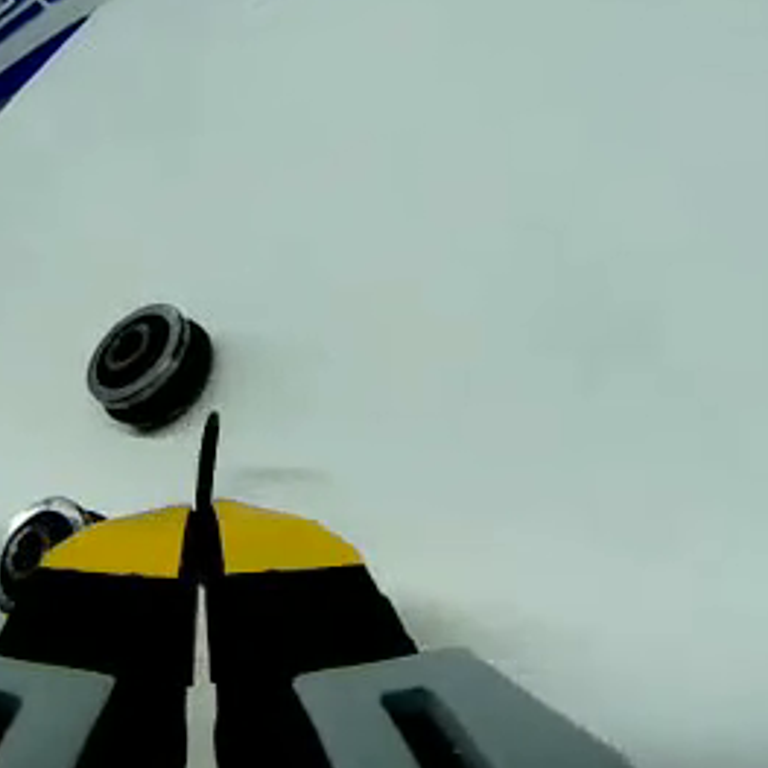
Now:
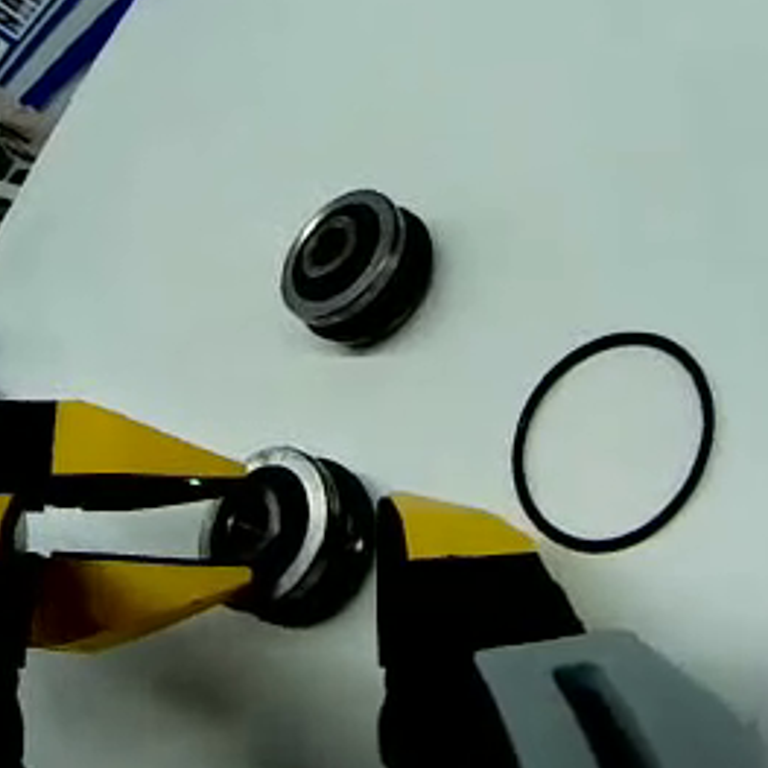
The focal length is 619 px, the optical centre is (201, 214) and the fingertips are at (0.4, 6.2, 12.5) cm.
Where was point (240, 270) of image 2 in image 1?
[66, 348]
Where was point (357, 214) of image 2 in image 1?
[153, 323]
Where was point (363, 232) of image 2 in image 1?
[154, 338]
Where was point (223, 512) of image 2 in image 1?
[11, 541]
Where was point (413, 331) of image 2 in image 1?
[187, 423]
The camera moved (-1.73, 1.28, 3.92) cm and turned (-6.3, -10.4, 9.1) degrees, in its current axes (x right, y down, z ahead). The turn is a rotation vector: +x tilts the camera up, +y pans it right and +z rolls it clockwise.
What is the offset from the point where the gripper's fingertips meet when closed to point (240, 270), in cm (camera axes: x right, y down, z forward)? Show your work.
Same point in image 1: (66, 348)
Lens distortion: too large to triangulate
Depth ≈ 23.7 cm
Right of the camera = (x - centre x) * depth / focal length = (240 - 201) * 23.7 / 619 = 1.5 cm
Down from the camera = (y - centre y) * depth / focal length = (270 - 214) * 23.7 / 619 = 2.1 cm
From the fingertips = (right, down, depth) - fingertips = (1.5, 2.1, 23.7) - (0.4, 6.2, 12.5) = (1.1, -4.1, 11.2) cm
Between the fingers? no
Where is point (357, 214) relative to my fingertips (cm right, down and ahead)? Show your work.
Same point in image 1: (153, 323)
Lens distortion: small
Corrected for the turn = (153, 323) rotated by (6.3, 10.4, -9.1) degrees = (278, 252)
Shift in x = 278 - 357 = -79 px
Pixels from centre = 278 - 201 = 77 px
Depth = (focal length * move right - pixels from centre * move ahead) / shift = (619 * (-1.73) - 77 * 3.92) / (-79) = (-1070.87 - 301.84) / (-79) = -1372.71 / (-79) = 17.4 cm
Right of the camera = (x - centre x) * depth / focal length = (357 - 201) * 17.4 / 619 = 4.4 cm
Down from the camera = (y - centre y) * depth / focal length = (214 - 214) * 17.4 / 619 = 0.0 cm
From the fingertips = (right, down, depth) - fingertips = (4.4, 0.0, 17.4) - (0.4, 6.2, 12.5) = (4.0, -6.2, 4.9) cm
Between the fingers? no
